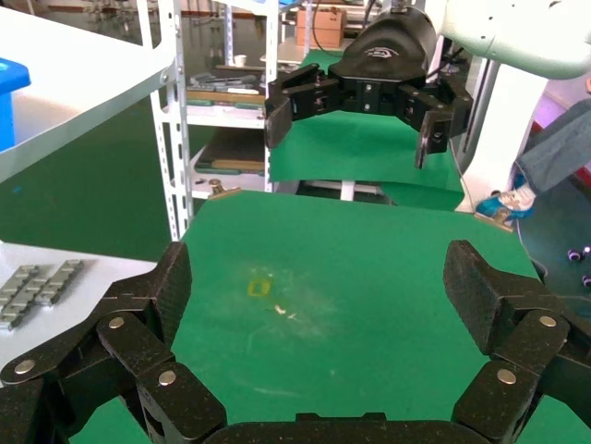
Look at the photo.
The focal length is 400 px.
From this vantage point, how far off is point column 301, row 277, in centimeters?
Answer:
About 61.3 centimeters
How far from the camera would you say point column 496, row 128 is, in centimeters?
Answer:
About 177.4 centimeters
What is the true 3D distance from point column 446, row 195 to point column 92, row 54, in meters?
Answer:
About 1.144 meters
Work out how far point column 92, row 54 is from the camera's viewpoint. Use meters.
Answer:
About 0.541 meters
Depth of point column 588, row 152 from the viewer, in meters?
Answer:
About 1.660 meters
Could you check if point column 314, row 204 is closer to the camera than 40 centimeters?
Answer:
No
